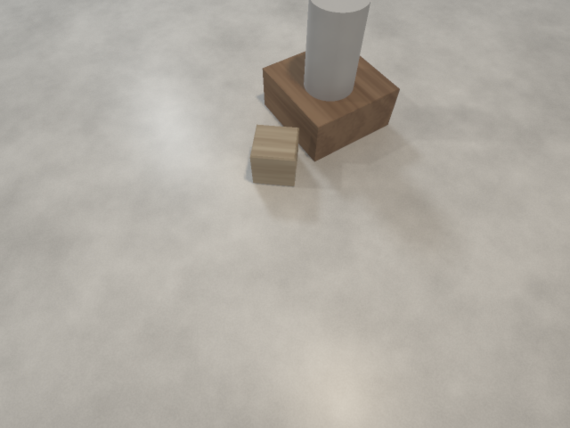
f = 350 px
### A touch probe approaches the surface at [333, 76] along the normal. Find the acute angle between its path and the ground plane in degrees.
about 0°

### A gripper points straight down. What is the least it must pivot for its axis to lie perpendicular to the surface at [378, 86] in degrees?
about 0°

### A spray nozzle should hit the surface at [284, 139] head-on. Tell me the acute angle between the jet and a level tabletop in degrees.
about 90°

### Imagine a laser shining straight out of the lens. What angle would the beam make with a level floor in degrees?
about 59°

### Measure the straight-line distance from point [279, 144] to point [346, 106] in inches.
about 2 inches

